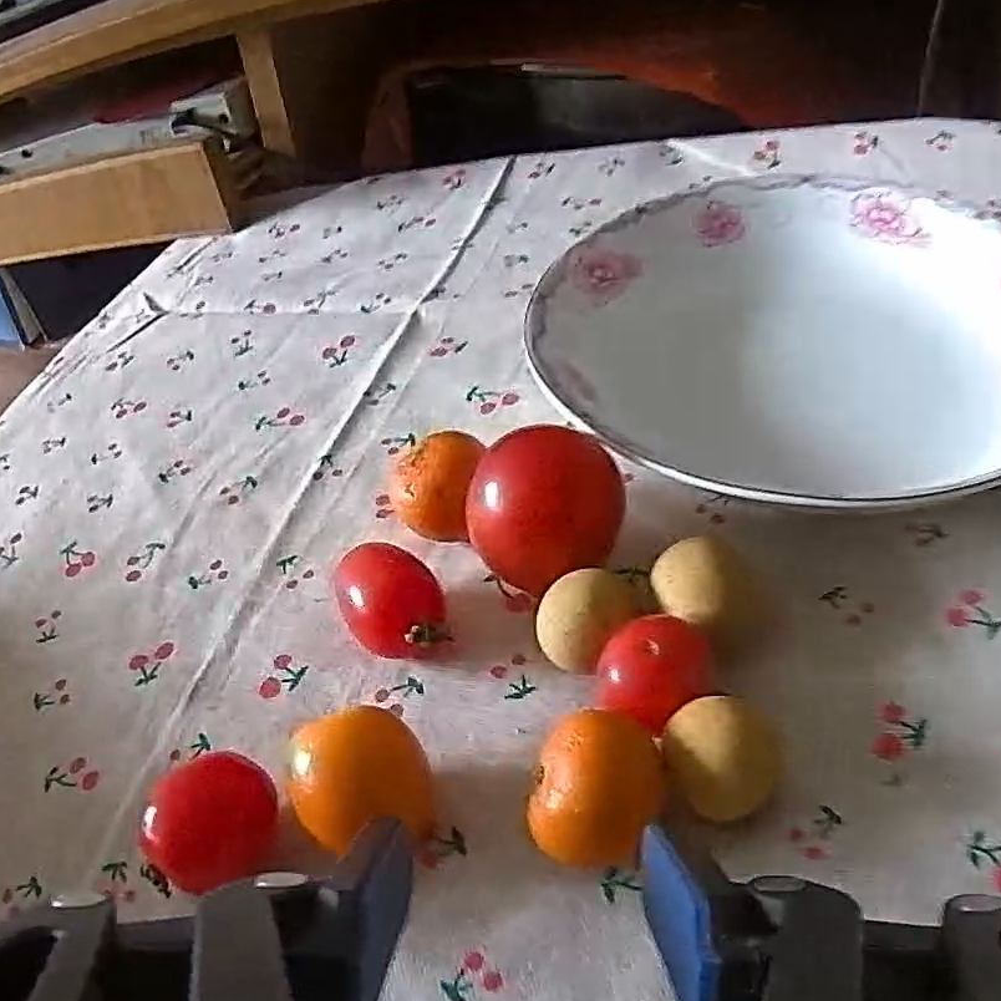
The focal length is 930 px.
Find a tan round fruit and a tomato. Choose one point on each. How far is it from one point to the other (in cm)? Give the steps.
Tan round fruit: pixel (719, 750), depth ≈ 18.7 cm
Tomato: pixel (547, 497), depth ≈ 22.8 cm
Gap across the image ≈ 6.7 cm
Depth gap = 22.8 - 18.7 = 4.1 cm
Total distance = √(gap across the image² + depth gap²) = √(6.7² + 4.1²) = 7.9 cm
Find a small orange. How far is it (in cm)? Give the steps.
Location: (594, 794)
Edges: (580, 864), (616, 714)
Apparent span = √((616 - 580)² + (864 - 714)²) = 154 px
Actual span ≈ 3.2 cm
Depth = focal length × actual span / apparent span = 930 × 3.2 / 154 = 19.3 cm
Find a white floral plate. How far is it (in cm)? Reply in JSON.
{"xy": [823, 345], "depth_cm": 29.4}
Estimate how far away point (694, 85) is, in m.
0.416
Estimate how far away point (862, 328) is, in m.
0.296
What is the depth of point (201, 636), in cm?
26.5
